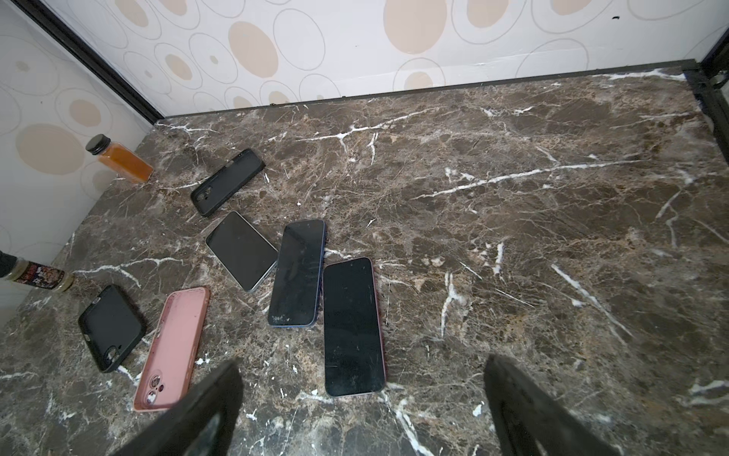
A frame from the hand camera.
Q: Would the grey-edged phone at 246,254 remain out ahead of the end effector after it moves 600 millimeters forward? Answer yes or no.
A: no
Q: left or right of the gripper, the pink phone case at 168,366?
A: left
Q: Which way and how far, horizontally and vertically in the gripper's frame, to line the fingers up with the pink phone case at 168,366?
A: left by 272 millimeters, down by 238 millimeters
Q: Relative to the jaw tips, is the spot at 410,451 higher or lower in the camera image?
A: lower
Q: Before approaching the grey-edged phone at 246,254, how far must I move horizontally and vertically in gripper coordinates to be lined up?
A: left by 181 millimeters, down by 130 millimeters
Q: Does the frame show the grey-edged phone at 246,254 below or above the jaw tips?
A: above
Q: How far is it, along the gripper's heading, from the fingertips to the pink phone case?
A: about 177 millimeters
